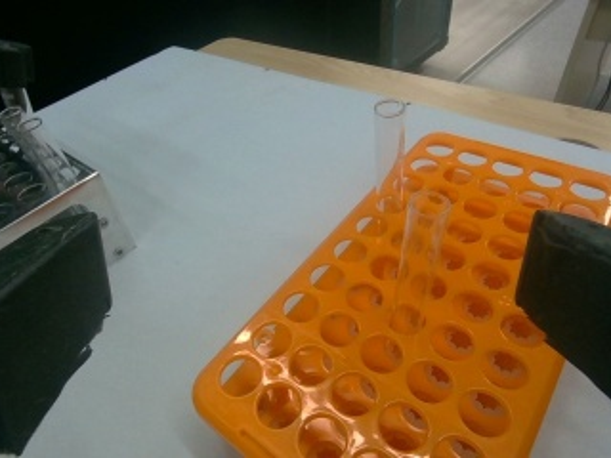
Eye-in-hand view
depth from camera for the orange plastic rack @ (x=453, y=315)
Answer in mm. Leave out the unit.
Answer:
195
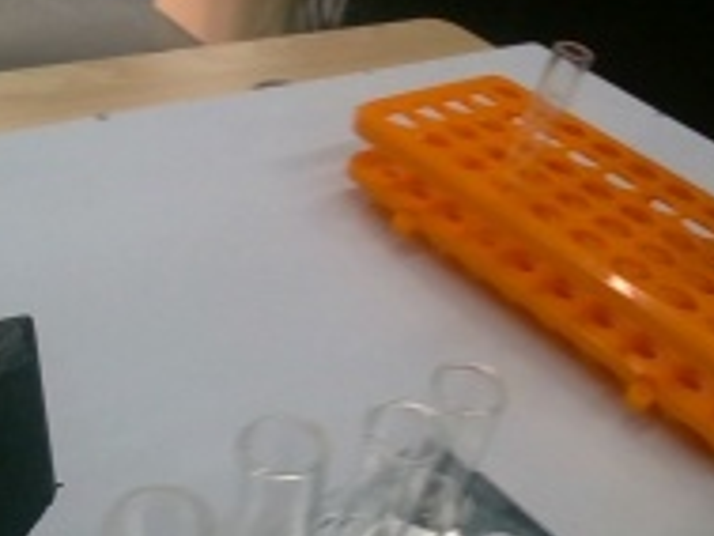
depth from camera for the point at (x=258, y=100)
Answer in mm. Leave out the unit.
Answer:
503
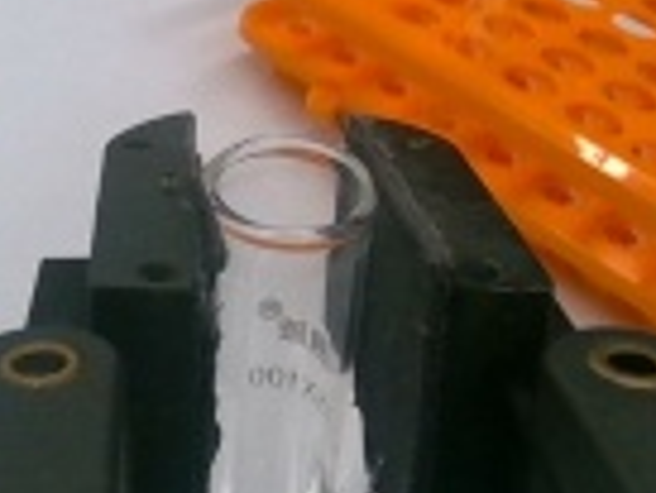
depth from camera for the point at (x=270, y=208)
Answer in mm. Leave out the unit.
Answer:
97
